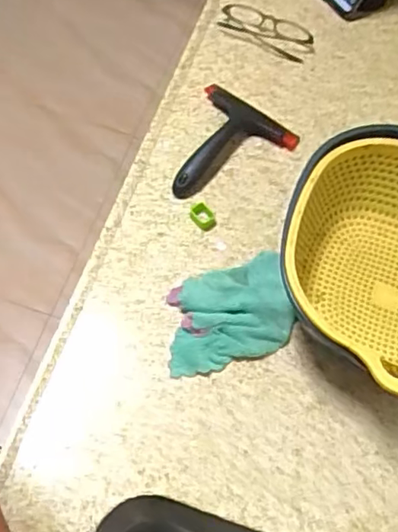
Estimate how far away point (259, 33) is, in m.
0.793
